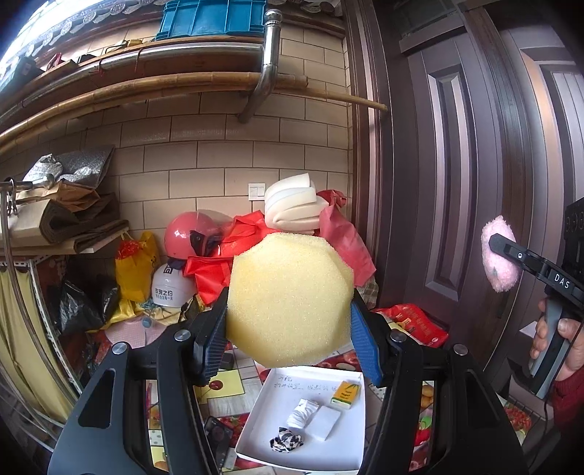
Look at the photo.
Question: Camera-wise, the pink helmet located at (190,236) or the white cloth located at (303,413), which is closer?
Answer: the white cloth

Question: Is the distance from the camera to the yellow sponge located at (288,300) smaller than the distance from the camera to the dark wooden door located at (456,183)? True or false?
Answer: true

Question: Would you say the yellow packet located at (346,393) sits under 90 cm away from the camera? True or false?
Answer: true

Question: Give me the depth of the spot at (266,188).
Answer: 109.9 cm

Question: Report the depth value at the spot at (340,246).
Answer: 90.0 cm

